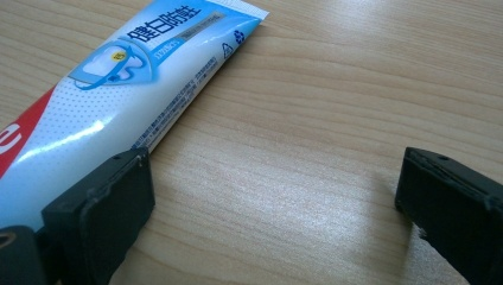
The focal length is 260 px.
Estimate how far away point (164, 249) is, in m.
0.093
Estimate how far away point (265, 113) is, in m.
0.118
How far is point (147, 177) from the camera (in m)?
0.080
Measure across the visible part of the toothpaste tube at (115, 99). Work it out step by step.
Physical span ≈ 4.0 cm
Edges: (83, 62), (154, 144)
Span in the image = √((154 - 83)² + (144 - 62)²) = 108 px
